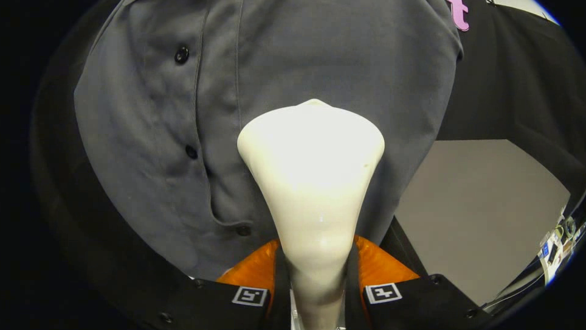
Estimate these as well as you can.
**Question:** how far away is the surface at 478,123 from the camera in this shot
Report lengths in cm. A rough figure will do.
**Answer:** Roughly 87 cm

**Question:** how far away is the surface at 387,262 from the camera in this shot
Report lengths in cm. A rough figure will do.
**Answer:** Roughly 10 cm

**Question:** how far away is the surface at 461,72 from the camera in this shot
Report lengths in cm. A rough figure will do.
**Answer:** Roughly 67 cm

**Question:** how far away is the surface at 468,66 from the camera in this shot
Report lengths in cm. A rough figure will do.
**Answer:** Roughly 64 cm

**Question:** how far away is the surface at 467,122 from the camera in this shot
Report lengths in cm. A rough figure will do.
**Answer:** Roughly 87 cm

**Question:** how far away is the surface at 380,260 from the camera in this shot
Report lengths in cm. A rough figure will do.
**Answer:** Roughly 10 cm

